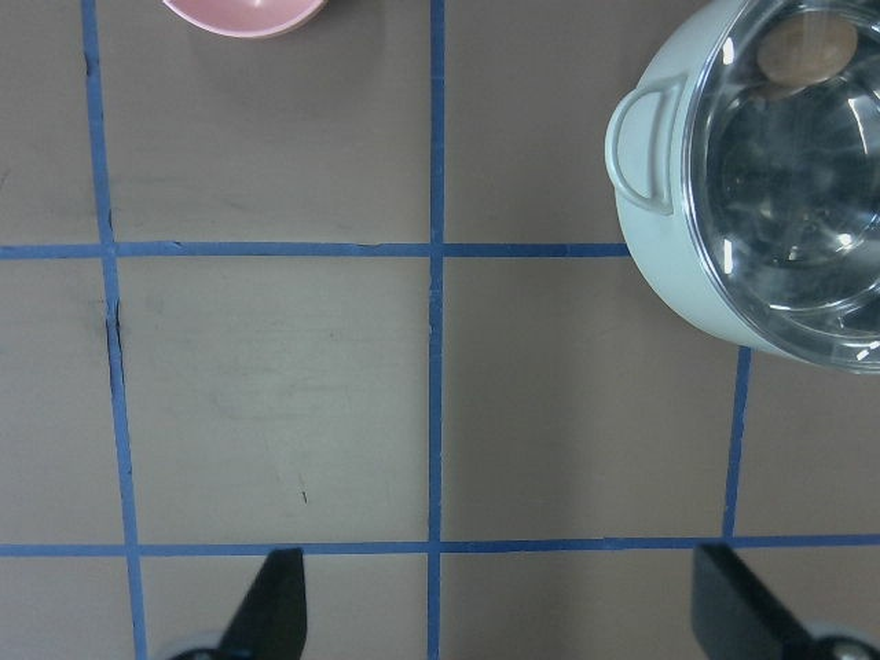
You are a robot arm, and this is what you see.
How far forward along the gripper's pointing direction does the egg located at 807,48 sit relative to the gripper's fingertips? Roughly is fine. 26 centimetres.
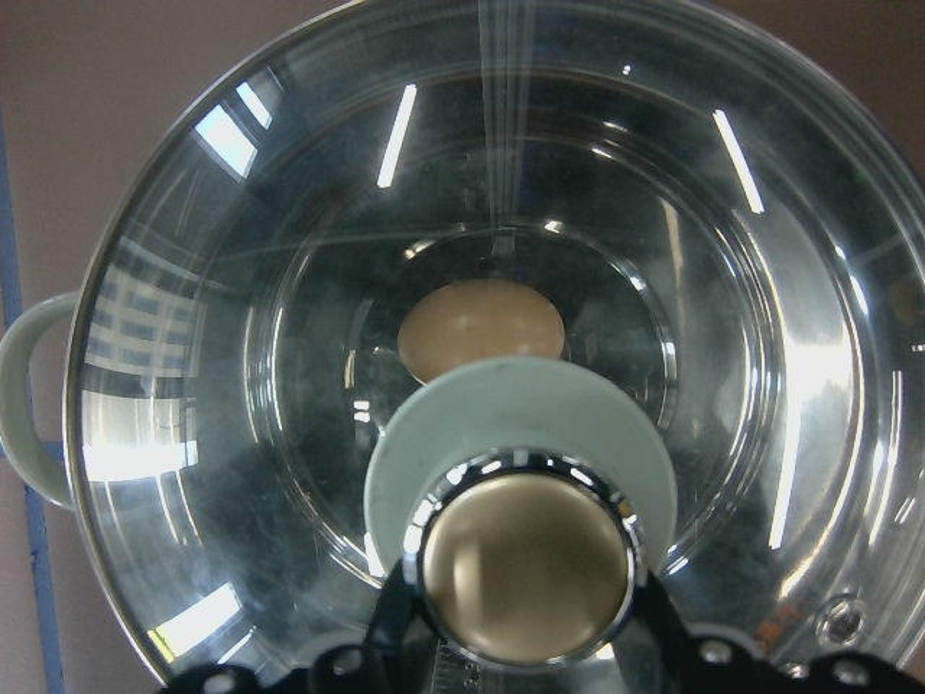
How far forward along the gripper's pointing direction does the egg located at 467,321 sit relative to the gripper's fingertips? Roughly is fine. 10 centimetres.
